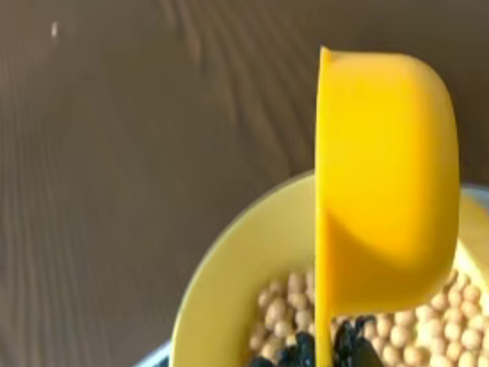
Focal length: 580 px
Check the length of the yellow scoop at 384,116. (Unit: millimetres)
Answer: 55 mm
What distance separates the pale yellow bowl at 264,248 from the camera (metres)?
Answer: 0.22 m
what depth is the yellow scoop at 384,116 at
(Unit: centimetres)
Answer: 11 cm
